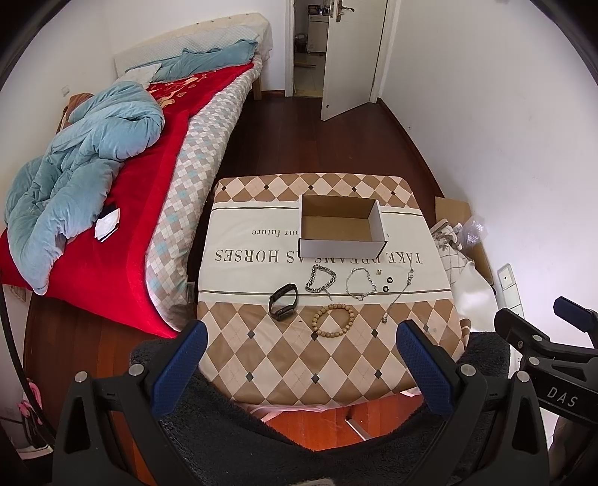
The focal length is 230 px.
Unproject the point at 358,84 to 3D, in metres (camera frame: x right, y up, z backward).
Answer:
(0.520, 1.519, -1.595)

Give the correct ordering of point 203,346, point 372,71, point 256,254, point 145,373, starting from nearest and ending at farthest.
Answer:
1. point 145,373
2. point 203,346
3. point 256,254
4. point 372,71

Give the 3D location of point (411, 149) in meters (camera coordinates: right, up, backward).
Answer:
(0.835, 0.787, -1.455)

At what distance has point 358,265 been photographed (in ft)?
1.616

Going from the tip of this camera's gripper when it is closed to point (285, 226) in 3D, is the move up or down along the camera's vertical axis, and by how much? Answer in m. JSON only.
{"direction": "up", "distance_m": 0.100}

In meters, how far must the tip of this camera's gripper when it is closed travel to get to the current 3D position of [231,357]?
0.327

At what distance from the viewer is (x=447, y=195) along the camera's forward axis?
3.632 ft

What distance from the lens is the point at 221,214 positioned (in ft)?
1.811

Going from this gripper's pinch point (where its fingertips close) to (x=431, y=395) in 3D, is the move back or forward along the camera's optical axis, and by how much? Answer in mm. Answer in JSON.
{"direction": "back", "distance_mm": 61}

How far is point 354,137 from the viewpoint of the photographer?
4.997 feet

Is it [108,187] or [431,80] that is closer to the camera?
[108,187]

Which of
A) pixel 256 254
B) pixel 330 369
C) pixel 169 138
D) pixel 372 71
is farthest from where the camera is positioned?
pixel 372 71

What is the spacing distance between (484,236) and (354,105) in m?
1.675

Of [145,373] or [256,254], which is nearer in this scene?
[145,373]

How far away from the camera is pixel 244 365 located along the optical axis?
1.246ft

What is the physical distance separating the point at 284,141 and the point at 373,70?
4.089ft

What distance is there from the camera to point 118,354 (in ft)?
2.345

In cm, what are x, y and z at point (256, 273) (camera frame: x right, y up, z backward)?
(-9.4, -4.1, -47.6)

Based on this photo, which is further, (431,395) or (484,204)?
(484,204)

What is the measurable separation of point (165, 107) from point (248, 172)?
2.109 ft

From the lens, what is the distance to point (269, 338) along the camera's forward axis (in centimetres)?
40.8

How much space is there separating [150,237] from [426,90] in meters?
1.740

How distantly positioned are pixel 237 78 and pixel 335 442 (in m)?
1.891

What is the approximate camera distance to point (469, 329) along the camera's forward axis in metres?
0.428

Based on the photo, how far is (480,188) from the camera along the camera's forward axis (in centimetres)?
82.2

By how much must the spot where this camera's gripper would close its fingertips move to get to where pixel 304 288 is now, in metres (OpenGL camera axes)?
(0.008, -0.035, -0.332)

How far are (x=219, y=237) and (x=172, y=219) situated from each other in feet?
0.485
